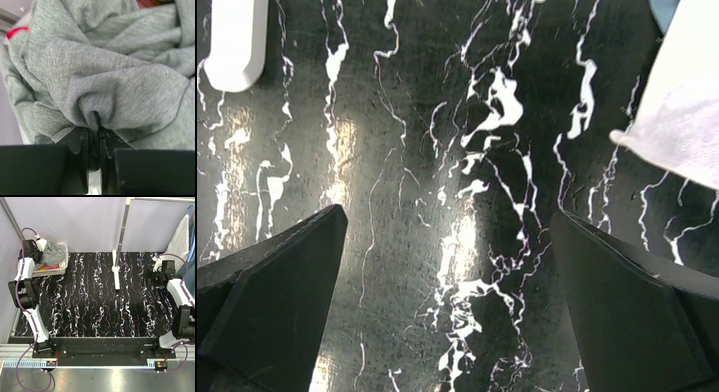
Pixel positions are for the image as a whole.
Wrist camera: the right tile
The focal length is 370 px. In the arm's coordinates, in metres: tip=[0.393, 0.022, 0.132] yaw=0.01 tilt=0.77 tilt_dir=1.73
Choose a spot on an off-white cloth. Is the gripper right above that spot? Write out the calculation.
Off-white cloth: at (699, 117)
Spot straight below the gripper: (468, 177)
Offset right in the image ~ 0.124 m
Offset up in the image ~ 0.041 m
Image right, in the arm's axes = (cos(yaw), sin(yaw)) = (cos(0.01), sin(0.01)) = (1.000, 0.010)
Image up, in the arm's axes = (-sin(yaw), cos(yaw)) = (-0.010, 1.000)
Move = offset right * image right + offset up * image up = 0.124 * (1.000, 0.010) + 0.041 * (-0.010, 1.000) = (0.124, 0.042) m
New position = tip + move = (0.393, 0.022) + (0.124, 0.042) = (0.517, 0.064) m
Distance to move = sqrt(0.124**2 + 0.042**2) = 0.131 m
Lined up (within 0.02 m)? 0.131 >= 0.02, so no
